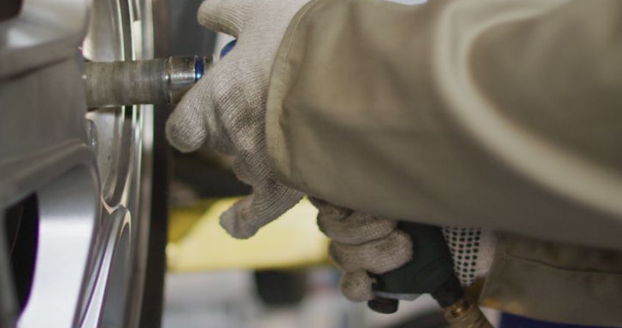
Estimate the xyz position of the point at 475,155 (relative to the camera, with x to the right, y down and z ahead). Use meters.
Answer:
(0.10, 0.00, 0.44)

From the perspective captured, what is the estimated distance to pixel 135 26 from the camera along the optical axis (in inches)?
28.2

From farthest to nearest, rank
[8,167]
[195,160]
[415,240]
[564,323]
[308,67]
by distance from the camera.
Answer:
[195,160] > [564,323] > [415,240] > [308,67] > [8,167]

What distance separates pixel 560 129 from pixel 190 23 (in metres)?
0.58

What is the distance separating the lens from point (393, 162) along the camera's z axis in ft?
1.55

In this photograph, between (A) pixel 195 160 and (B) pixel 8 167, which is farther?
(A) pixel 195 160

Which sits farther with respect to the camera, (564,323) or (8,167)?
(564,323)

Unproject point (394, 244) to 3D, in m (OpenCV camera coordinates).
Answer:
(0.07, 0.07, 0.62)

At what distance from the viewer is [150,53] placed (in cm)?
73

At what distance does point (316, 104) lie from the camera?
50 cm

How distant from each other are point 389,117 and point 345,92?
0.04m

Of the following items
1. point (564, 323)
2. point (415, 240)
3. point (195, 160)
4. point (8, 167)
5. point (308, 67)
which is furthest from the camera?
point (195, 160)

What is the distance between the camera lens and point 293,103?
51cm

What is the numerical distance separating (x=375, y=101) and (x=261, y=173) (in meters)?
0.15

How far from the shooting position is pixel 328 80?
0.50 meters

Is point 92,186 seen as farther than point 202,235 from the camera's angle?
No

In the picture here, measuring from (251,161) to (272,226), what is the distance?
2.44 feet

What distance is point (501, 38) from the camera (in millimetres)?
441

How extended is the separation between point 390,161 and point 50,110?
0.75ft

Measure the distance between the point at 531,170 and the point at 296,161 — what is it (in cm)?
17

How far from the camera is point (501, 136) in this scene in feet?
1.40

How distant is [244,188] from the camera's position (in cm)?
115

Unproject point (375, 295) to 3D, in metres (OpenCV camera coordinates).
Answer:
(0.06, 0.13, 0.69)
